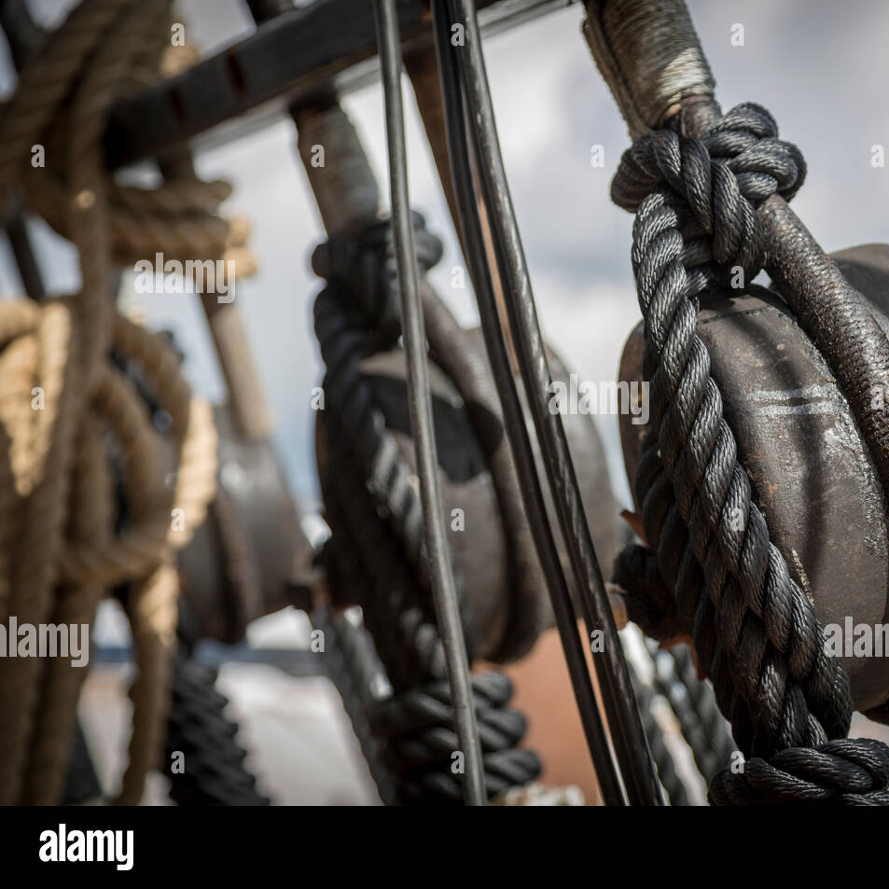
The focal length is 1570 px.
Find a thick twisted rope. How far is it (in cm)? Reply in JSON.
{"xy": [704, 458], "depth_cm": 59.2}
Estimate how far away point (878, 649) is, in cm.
61.9
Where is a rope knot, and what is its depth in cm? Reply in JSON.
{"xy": [813, 777], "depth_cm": 57.0}
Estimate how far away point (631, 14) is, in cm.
67.3
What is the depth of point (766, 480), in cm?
60.2
